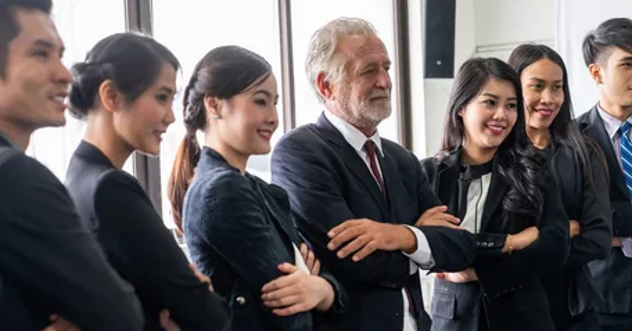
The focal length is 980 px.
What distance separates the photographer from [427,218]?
106 inches

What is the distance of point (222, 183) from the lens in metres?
2.17

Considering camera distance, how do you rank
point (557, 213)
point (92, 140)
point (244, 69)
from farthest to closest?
1. point (557, 213)
2. point (244, 69)
3. point (92, 140)

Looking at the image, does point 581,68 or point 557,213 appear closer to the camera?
point 557,213

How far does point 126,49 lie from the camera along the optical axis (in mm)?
1992

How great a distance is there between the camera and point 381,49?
2778mm

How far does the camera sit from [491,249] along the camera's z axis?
2782 millimetres

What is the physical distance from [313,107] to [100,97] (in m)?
2.93

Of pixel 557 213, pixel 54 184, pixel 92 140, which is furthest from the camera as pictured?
pixel 557 213

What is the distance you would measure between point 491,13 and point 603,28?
2065 millimetres

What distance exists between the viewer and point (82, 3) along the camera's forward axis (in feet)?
12.5

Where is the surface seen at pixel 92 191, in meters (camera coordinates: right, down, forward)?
(-0.42, 0.05, 1.83)

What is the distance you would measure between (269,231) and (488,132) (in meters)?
0.98

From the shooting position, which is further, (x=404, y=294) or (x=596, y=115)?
(x=596, y=115)

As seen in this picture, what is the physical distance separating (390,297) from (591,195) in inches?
36.5

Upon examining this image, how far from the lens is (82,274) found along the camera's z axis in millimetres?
1585

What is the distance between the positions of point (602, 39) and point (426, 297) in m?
2.13

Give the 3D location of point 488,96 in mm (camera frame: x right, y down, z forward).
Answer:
(519, -209, 2936)

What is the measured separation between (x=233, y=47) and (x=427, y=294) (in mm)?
3144

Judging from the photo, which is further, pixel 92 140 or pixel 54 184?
pixel 92 140

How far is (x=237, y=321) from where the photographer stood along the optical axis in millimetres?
2176

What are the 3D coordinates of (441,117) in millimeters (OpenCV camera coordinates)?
(694, -269, 5402)

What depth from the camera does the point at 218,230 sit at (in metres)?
2.15
